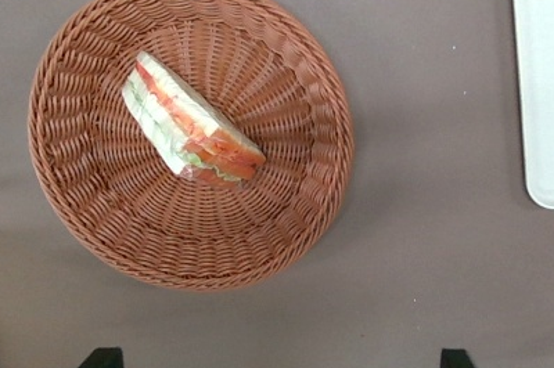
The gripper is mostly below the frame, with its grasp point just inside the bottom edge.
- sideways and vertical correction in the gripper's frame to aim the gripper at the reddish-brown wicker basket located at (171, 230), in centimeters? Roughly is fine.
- 15 cm left and 6 cm down
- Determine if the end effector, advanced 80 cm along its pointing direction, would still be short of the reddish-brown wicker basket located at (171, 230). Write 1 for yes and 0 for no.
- 0
